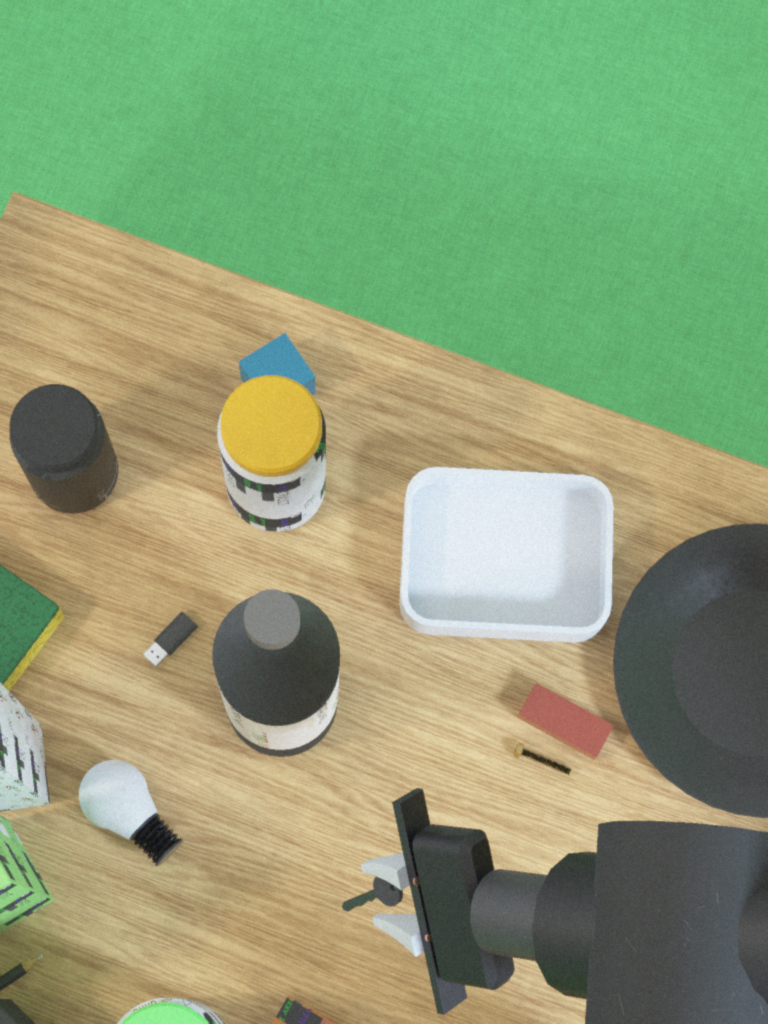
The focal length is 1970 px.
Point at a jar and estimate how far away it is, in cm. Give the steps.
Pixel: (273, 452)
Endpoints: (220, 453), (325, 453)
Span in pixels = 325 - 220 = 105 px
True span ≈ 6.7 cm
Distance from the camera = focal length * true span / span in pixels = 1970 * 6.7 / 105 = 125.7 cm
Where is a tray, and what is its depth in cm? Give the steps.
Pixel: (506, 554)
Endpoints: (402, 549), (611, 560)
Span in pixels = sqrt((611 - 402)^2 + (560 - 549)^2) = 209 px
True span ≈ 14.3 cm
Distance from the camera = focal length * true span / span in pixels = 1970 * 14.3 / 209 = 134.8 cm
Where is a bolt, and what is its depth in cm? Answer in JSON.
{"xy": [540, 759], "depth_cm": 133.9}
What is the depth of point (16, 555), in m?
1.369
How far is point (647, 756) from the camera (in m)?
1.327
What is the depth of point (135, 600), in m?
1.364
